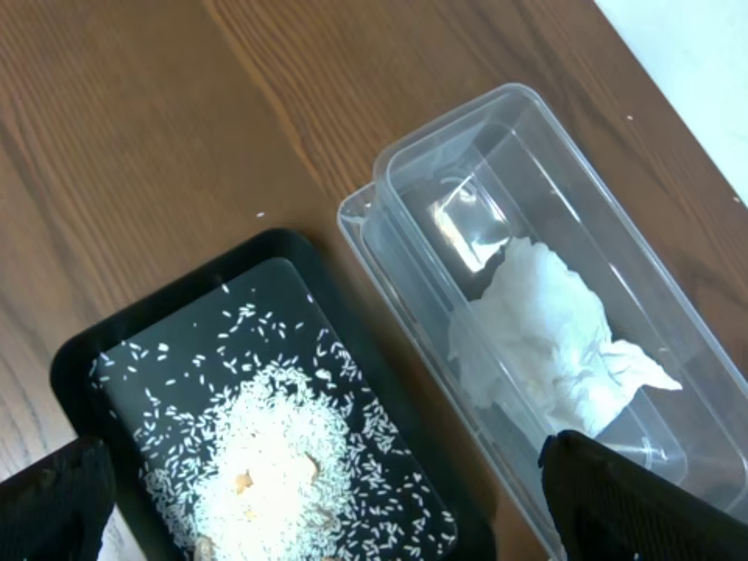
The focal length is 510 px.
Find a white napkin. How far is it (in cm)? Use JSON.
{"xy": [578, 373], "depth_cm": 36.6}
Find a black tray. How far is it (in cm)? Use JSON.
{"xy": [176, 314], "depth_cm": 36.1}
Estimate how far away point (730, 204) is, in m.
0.47
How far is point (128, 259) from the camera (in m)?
0.37
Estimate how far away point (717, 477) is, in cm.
35.2
